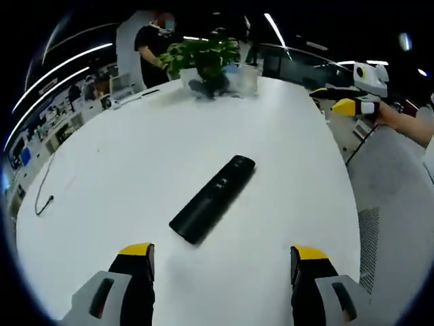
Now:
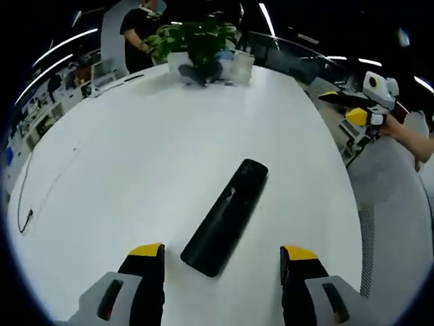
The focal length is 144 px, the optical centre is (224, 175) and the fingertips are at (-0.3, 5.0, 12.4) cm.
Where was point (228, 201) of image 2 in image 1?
[219, 187]
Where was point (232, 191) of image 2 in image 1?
[223, 181]
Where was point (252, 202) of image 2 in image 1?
[238, 189]
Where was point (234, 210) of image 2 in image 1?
[222, 194]
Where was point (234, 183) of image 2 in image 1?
[224, 173]
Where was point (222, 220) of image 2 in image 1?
[212, 201]
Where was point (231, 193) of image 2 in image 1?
[223, 182]
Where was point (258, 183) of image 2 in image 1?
[245, 174]
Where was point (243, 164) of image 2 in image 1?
[234, 159]
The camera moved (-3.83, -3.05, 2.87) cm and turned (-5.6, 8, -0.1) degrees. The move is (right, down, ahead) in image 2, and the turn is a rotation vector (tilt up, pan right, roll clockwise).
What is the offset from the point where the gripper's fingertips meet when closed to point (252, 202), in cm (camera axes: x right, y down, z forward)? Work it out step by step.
Match in image 1: (238, 189)
Lens distortion: small
Corrected for the turn = (238, 189) rotated by (5.6, -8, 0.1) degrees = (218, 175)
Disparity in x = 218 − 252 = -34 px
Pixels from centre = 218 − 224 = -6 px
Depth = (focal length × move right − pixels from centre × move ahead) ÷ disparity = (144 × (-3.83) − (-6) × 2.87) ÷ (-34) = (-551.52 − (-17.22)) ÷ (-34) = -534.3 ÷ (-34) = 15.7 cm
Right of the camera = (x − centre x) × depth ÷ focal length = (252 − 224) × 15.7 ÷ 144 = 3.1 cm
Down from the camera = (y − centre y) × depth ÷ focal length = (202 − 175) × 15.7 ÷ 144 = 2.9 cm
From the fingertips = (right, down, depth) − fingertips = (3.1, 2.9, 15.7) − (-0.3, 5.0, 12.4) = (3.4, -2.1, 3.3) cm
Between the fingers? no
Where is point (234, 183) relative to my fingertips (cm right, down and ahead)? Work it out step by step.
Match in image 1: (224, 173)
Lens distortion: small
Corrected for the turn = (224, 173) rotated by (5.6, -8, 0.1) degrees = (204, 159)
Disparity in x = 204 − 234 = -30 px
Pixels from centre = 204 − 224 = -20 px
Depth = (focal length × move right − pixels from centre × move ahead) ÷ disparity = (144 × (-3.83) − (-20) × 2.87) ÷ (-30) = (-551.52 − (-57.4)) ÷ (-30) = -494.12 ÷ (-30) = 16.5 cm
Right of the camera = (x − centre x) × depth ÷ focal length = (234 − 224) × 16.5 ÷ 144 = 1.1 cm
Down from the camera = (y − centre y) × depth ÷ focal length = (183 − 175) × 16.5 ÷ 144 = 0.9 cm
From the fingertips = (right, down, depth) − fingertips = (1.1, 0.9, 16.5) − (-0.3, 5.0, 12.4) = (1.4, -4.1, 4.1) cm
Between the fingers? no
